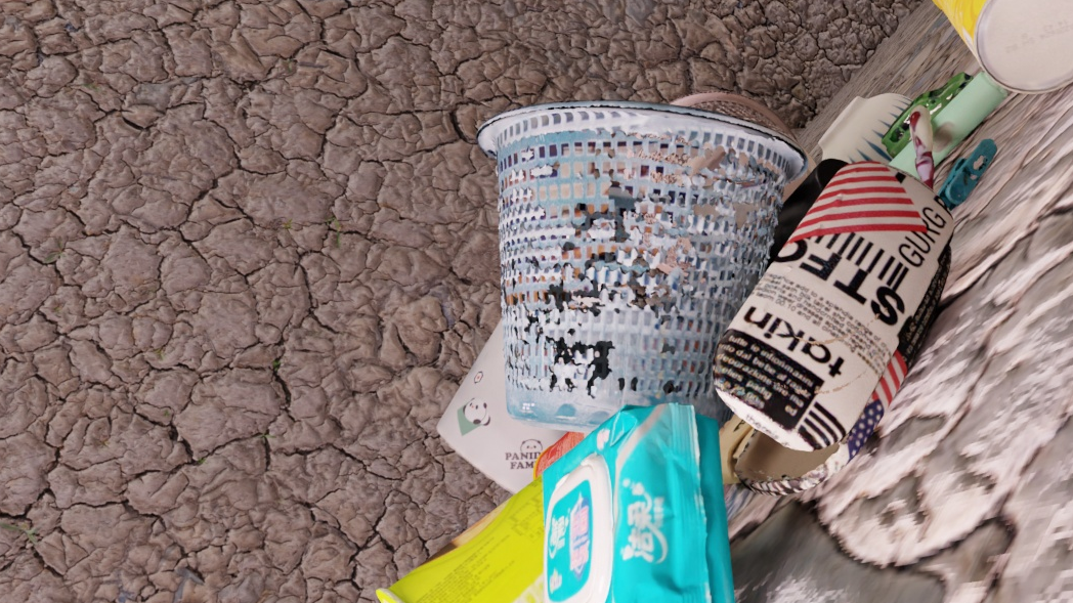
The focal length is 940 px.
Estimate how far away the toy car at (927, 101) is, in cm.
76.9
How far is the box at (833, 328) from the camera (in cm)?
41.6
